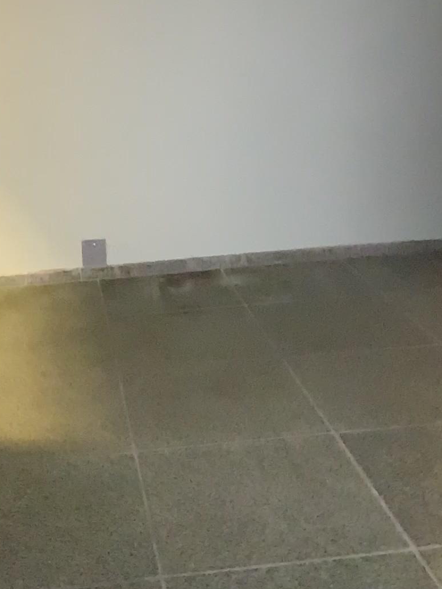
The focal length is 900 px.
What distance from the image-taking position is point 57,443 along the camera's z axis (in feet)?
10.3

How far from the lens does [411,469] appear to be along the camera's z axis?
2.93 meters

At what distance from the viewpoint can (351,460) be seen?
9.80ft

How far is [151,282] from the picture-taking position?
4.82 m

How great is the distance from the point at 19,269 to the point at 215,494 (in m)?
2.43

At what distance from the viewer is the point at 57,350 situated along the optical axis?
397 centimetres

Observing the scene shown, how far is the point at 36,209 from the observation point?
15.7 ft

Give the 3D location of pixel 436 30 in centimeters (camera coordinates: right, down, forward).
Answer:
(117, -144, 490)

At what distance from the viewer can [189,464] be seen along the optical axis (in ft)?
9.80

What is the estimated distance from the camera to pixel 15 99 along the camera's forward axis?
15.0 feet

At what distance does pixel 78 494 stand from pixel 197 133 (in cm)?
251

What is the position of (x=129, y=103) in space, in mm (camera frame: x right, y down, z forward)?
(-482, -1017, 4709)

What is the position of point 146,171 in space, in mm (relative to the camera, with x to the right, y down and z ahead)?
(-400, -666, 4836)

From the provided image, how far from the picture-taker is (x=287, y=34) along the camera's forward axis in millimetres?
4754

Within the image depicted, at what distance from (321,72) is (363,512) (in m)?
2.81
